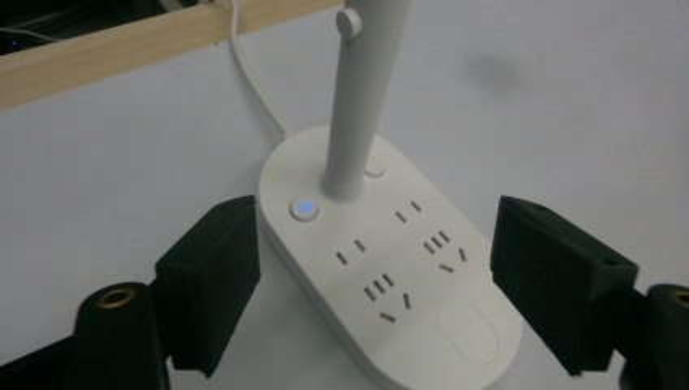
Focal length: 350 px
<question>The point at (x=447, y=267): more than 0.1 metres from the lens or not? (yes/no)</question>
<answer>Yes</answer>
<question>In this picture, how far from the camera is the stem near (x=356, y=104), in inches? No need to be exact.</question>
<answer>The depth is 6 inches.</answer>
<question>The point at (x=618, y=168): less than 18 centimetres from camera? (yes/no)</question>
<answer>No</answer>
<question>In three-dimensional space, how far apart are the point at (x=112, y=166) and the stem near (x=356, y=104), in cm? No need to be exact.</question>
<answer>Estimated: 19 centimetres.</answer>
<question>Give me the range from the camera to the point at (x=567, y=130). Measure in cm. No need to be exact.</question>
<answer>31 centimetres.</answer>
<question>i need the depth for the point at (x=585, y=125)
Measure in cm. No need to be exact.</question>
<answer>Roughly 31 centimetres.</answer>
